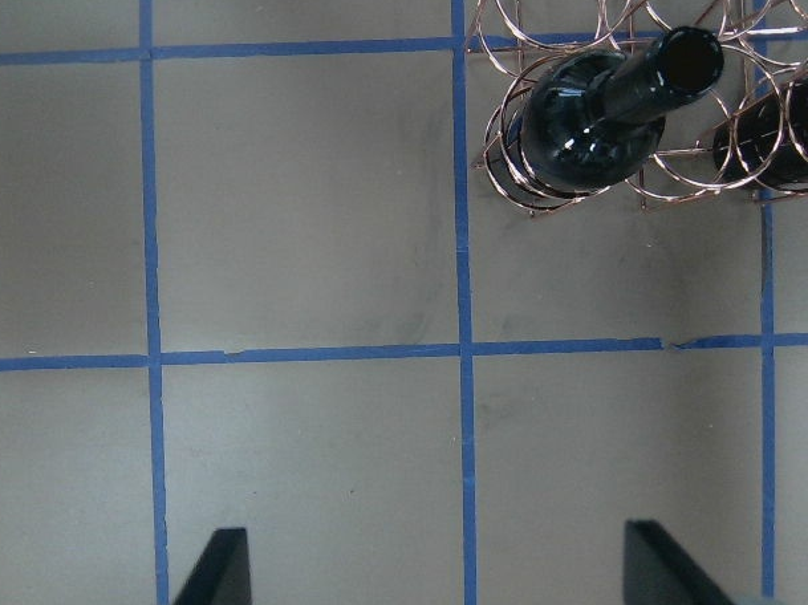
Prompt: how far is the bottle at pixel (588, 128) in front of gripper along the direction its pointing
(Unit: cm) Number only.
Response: 14.9

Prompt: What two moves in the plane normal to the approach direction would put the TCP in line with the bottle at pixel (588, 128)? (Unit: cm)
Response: 8.5 right / 13.4 up

